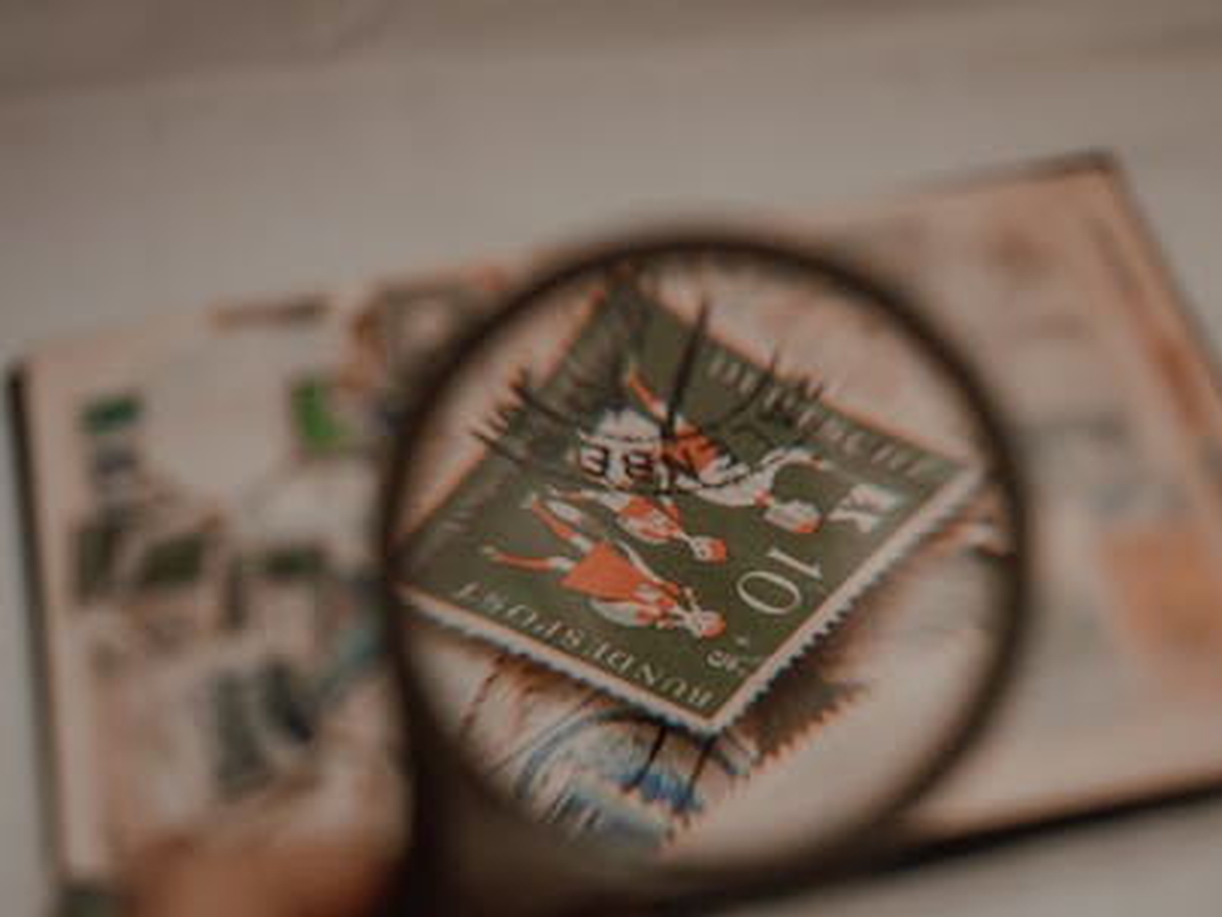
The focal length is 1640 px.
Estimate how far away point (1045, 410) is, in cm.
26.6
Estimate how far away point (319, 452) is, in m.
0.269
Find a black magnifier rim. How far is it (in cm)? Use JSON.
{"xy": [924, 343], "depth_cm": 17.6}
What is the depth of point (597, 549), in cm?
22.0
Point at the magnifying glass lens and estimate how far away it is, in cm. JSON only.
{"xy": [706, 552], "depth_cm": 22.3}
